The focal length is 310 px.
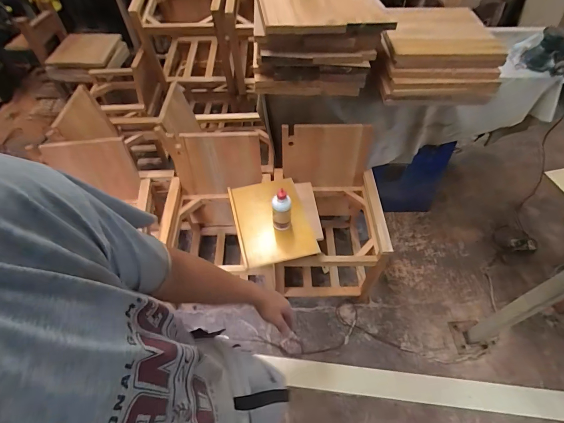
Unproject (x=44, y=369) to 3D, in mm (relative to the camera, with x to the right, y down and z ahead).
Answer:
(-143, 95, 186)

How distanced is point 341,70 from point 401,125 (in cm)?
49.0

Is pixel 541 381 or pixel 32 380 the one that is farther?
pixel 541 381

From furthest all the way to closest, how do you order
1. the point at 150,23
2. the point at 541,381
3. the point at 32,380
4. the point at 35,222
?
the point at 150,23, the point at 541,381, the point at 35,222, the point at 32,380

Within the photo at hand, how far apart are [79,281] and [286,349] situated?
4.615 ft

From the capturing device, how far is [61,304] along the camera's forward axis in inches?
8.10

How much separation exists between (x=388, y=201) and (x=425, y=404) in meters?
1.07

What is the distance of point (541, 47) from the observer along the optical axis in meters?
1.43

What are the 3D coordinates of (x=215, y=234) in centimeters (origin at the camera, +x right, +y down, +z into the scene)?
(-39.3, 13.9, 182.6)

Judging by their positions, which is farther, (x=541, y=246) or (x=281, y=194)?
(x=541, y=246)

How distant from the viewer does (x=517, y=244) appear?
5.780 ft

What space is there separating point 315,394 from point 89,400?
1372 mm

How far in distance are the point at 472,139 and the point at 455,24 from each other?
109.9cm

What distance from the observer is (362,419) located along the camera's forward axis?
1311mm

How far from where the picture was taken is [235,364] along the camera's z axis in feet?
1.98

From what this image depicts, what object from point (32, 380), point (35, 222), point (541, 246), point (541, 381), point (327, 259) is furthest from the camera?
point (541, 246)

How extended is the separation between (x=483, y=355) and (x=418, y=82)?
1.28 metres

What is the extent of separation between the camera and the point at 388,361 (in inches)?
56.80

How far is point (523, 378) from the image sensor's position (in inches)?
55.10

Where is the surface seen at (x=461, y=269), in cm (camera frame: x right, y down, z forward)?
(102.4, 33.0, 175.8)

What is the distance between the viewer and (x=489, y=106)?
1513mm

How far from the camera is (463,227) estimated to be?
197.4 centimetres
